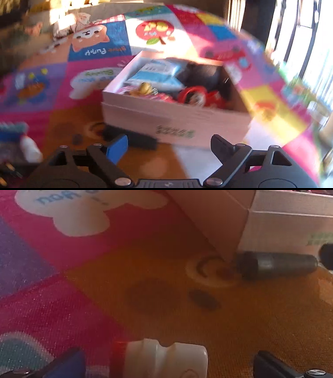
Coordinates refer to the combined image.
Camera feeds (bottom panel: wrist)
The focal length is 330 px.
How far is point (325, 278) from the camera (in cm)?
27.3
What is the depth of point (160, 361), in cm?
14.2
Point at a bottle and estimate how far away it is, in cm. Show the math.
Pixel: (162, 369)
Endpoints: (111, 361), (207, 374)
Size in the image = √((207 - 111)² + (374 - 361)²) = 97 px
Physical size ≈ 4.4 cm
Depth = focal length · physical size / size in the image = 330 · 4.4 / 97 = 15.0 cm
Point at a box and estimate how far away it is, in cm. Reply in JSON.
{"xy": [312, 214], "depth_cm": 25.2}
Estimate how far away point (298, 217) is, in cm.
24.8
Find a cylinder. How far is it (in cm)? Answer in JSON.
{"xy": [277, 264], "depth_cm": 24.4}
